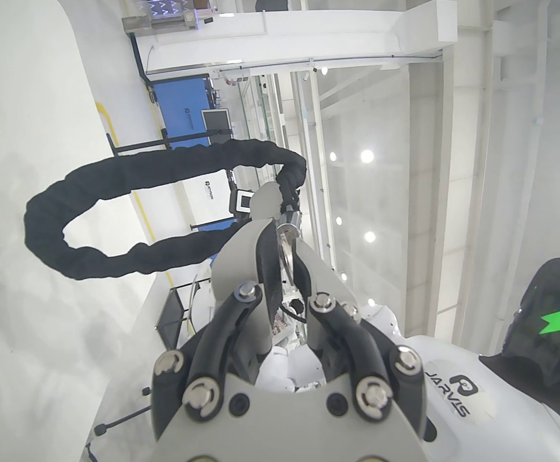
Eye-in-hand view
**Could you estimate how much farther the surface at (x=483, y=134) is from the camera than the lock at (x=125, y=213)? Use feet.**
13.1

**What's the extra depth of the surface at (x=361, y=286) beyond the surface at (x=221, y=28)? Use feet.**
11.5

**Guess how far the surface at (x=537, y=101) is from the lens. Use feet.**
12.7

